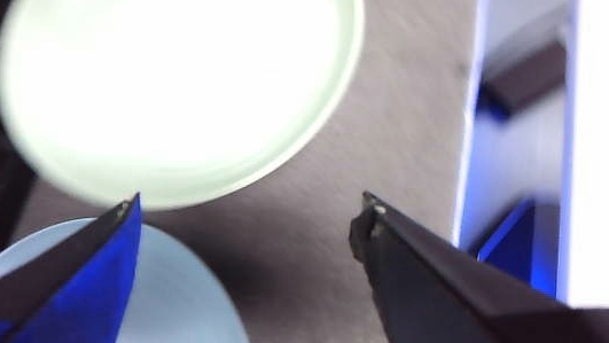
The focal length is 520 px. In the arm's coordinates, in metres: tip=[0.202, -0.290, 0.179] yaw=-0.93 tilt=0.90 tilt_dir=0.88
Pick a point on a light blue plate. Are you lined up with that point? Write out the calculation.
Light blue plate: pixel (181, 332)
Spot straight below the gripper: (346, 308)
Offset right in the picture ≈ -0.092 m
Offset up in the picture ≈ -0.009 m
Picture right, in the arm's axes = (cos(yaw), sin(yaw)) = (cos(-0.93), sin(-0.93)) = (0.598, -0.802)
Picture up, in the arm's axes = (-sin(yaw), cos(yaw)) = (0.802, 0.598)
Move = offset right * picture right + offset up * picture up = -0.092 * (0.598, -0.802) + (-0.009) * (0.802, 0.598) = (-0.062, 0.068) m
New position = tip + move = (0.202, -0.290) + (-0.062, 0.068) = (0.140, -0.222) m
Length of the move = sqrt((-0.062)^2 + 0.068^2) = 0.092 m
Lined up (within 0.02 m)? 0.092 >= 0.02, so no
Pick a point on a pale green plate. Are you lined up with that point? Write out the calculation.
Pale green plate: pixel (179, 47)
Spot straight below the gripper: (346, 308)
Offset right in the picture ≈ -0.074 m
Offset up in the picture ≈ 0.137 m
Picture right, in the arm's axes = (cos(yaw), sin(yaw)) = (cos(-0.93), sin(-0.93)) = (0.598, -0.802)
Picture up, in the arm's axes = (-sin(yaw), cos(yaw)) = (0.802, 0.598)
Move = offset right * picture right + offset up * picture up = -0.074 * (0.598, -0.802) + 0.137 * (0.802, 0.598) = (0.066, 0.141) m
New position = tip + move = (0.202, -0.290) + (0.066, 0.141) = (0.268, -0.149) m
Length of the move = sqrt(0.066^2 + 0.141^2) = 0.156 m
Lined up (within 0.02 m)? 0.156 >= 0.02, so no
